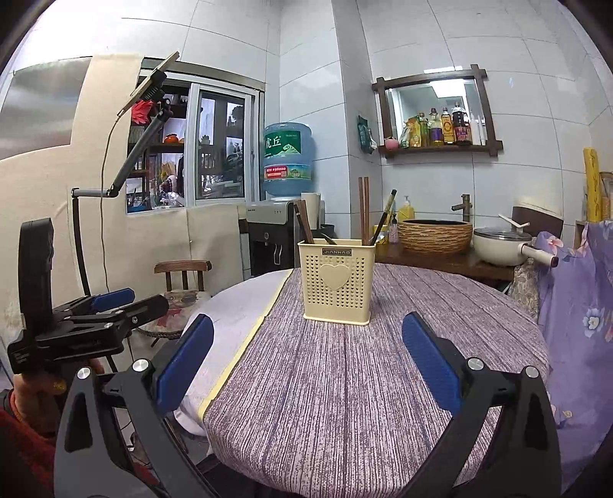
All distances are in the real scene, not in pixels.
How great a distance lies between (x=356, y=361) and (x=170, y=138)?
1321 mm

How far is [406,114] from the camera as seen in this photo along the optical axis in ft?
3.917

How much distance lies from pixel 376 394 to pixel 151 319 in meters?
0.257

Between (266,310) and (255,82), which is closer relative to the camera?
(266,310)

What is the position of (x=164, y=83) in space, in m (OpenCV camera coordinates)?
(-0.742, -0.853, 0.832)

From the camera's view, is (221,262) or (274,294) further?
(221,262)

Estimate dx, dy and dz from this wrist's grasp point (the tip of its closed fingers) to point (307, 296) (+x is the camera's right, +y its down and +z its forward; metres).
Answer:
(-0.001, 0.057, 0.319)

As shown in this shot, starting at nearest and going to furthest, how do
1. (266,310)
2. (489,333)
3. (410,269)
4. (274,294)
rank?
(489,333) < (266,310) < (274,294) < (410,269)

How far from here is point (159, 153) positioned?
39.48 inches

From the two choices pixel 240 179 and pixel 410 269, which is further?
pixel 240 179

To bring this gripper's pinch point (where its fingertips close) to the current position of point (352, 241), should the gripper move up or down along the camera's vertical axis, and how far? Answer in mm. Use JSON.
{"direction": "up", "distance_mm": 48}

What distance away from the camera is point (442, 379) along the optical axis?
0.225 feet

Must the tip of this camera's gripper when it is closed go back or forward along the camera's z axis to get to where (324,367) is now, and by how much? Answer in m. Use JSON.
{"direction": "forward", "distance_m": 0.175}

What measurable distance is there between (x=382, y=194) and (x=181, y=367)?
147.9cm

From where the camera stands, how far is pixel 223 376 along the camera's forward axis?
27.8 cm

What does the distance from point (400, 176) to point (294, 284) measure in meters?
1.035

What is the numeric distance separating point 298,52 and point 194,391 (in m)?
1.726

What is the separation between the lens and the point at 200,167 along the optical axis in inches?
43.12

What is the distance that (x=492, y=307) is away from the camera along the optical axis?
0.406m

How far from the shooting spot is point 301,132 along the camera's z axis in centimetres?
107.5

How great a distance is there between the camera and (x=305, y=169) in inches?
44.68

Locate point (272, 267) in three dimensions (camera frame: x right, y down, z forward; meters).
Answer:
(-0.178, 0.100, 1.205)

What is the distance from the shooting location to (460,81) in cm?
89.6

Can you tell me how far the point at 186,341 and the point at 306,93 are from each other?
4.755 ft

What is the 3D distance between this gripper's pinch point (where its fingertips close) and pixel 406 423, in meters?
0.194

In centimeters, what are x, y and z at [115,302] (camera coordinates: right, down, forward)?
(-21.4, 6.0, 19.3)

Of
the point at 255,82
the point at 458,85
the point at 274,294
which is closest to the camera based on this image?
the point at 274,294
